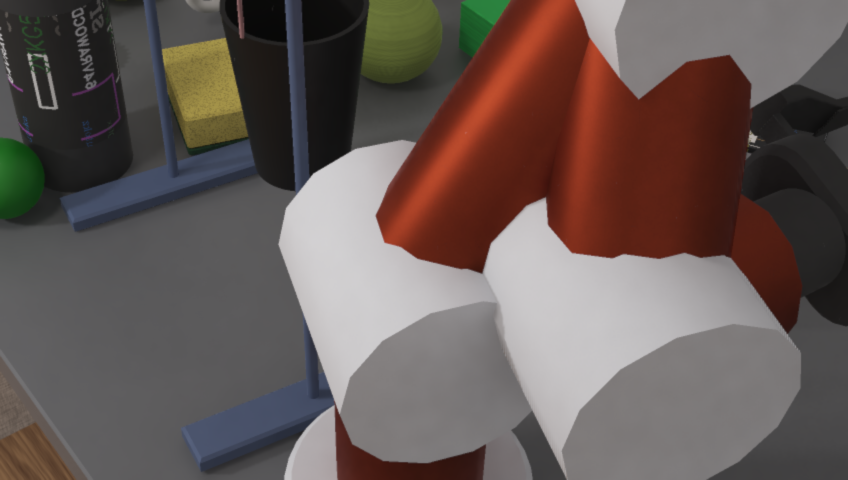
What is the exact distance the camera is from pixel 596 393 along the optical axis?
1.598 feet

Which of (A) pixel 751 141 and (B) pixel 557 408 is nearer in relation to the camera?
(B) pixel 557 408

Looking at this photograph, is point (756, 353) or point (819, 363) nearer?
point (756, 353)

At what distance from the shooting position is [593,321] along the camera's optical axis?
0.499 meters

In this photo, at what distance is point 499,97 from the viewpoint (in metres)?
0.535

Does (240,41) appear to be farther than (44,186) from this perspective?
No

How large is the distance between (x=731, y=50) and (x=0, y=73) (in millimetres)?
713

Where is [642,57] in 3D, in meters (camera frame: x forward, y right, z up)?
(0.486, 0.082, 0.069)

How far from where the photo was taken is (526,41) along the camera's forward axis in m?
0.525

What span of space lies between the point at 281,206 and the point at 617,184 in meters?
0.459

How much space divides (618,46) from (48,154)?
551 mm

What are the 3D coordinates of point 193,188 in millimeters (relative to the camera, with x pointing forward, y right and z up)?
(933, -166, 37)

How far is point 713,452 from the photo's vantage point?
1.780ft

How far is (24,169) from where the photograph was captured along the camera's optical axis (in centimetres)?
88.4

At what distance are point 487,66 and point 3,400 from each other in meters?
1.365

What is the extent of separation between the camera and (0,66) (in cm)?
104.7

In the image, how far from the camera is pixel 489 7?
104.5 cm
